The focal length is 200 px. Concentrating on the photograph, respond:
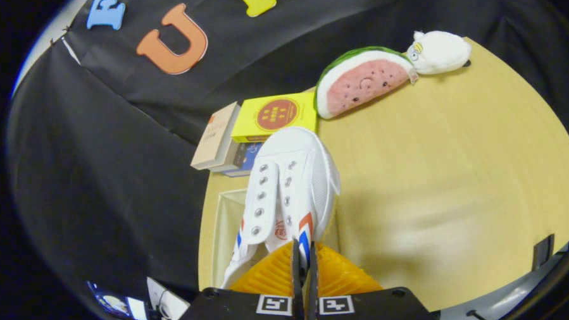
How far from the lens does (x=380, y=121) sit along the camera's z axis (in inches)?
18.41

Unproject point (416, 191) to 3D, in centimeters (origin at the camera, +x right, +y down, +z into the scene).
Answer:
(25.1, 7.4, 33.1)

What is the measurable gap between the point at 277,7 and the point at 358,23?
0.292 meters

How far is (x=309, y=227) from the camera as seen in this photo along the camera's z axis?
0.139 metres

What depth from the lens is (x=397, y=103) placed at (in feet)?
1.517

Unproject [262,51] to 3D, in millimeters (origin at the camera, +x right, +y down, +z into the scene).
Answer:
(-98, -468, 669)

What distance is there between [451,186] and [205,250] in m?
0.736

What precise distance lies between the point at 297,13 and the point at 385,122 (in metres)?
0.523

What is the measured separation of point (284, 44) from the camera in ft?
2.087

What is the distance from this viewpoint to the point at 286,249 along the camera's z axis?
129 millimetres

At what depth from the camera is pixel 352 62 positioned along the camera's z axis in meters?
0.432

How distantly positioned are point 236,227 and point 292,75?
0.657 meters

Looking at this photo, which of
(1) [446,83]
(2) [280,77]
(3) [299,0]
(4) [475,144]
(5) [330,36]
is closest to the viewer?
(4) [475,144]

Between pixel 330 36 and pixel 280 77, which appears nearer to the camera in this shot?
pixel 330 36

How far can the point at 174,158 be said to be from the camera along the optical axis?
100.3cm

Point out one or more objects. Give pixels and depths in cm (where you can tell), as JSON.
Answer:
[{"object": "desk", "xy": [457, 174], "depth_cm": 28.5}, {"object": "white shoe", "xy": [287, 190]}]

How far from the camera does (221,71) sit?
752 millimetres

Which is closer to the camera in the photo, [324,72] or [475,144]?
[475,144]
